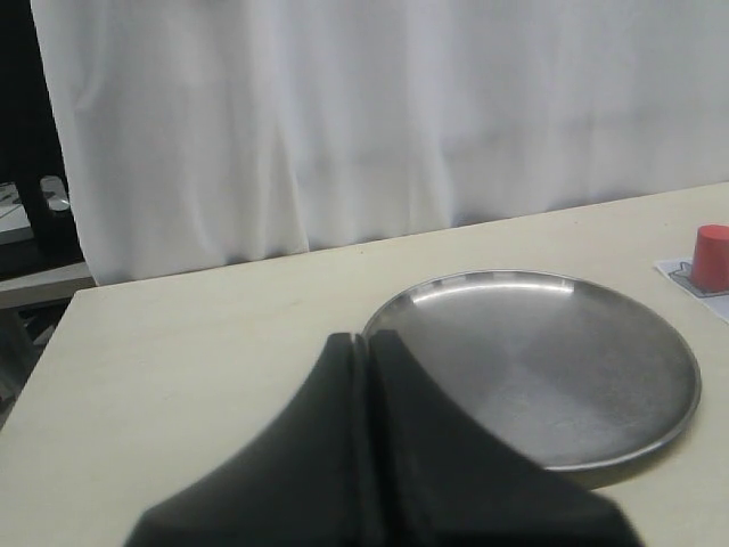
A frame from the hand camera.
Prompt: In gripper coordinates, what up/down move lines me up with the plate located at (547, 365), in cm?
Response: Down by 16.8 cm.

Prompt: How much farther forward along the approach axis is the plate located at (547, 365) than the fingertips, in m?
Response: 0.279 m.

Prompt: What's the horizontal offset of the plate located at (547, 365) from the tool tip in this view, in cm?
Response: Right by 14.3 cm.

